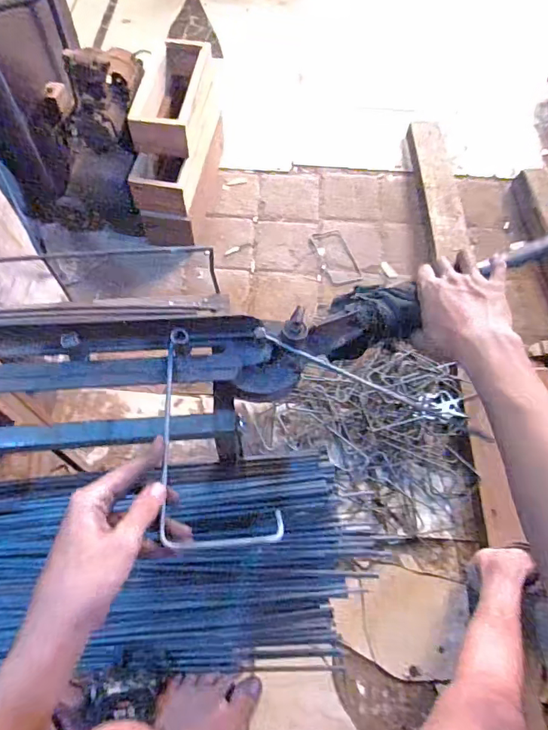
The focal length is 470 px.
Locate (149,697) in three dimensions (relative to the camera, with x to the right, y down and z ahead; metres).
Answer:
(-0.134, 0.360, 0.518)

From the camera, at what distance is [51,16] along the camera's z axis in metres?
1.301

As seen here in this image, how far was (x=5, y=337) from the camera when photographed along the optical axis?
475mm

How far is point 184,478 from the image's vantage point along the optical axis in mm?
566

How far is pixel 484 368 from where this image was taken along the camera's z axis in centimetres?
39.0

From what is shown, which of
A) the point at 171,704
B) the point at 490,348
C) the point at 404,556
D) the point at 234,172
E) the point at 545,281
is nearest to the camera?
the point at 490,348

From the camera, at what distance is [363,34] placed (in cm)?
230.3

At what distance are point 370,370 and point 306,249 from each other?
48.9 centimetres

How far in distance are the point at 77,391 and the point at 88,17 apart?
1.761 m

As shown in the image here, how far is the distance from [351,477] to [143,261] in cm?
88.3

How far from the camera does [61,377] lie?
45.1cm

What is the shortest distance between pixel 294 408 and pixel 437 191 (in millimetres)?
918

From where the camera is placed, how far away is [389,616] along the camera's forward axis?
1.086 metres

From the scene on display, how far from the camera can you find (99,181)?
1.339 m

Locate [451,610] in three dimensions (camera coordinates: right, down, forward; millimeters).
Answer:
(404, 559, 1090)

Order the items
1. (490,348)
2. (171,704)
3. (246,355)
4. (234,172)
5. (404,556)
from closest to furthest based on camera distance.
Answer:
(490,348) → (246,355) → (171,704) → (404,556) → (234,172)

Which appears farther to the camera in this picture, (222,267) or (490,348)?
(222,267)

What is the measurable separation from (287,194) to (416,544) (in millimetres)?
1150

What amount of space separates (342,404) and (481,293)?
2.646 ft

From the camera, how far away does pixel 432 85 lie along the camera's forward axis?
2192 millimetres

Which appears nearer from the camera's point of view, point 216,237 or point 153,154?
point 153,154

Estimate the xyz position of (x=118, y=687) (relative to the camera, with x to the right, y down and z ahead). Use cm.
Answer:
(-16.5, 34.2, 50.7)

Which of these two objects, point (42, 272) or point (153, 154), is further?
point (153, 154)
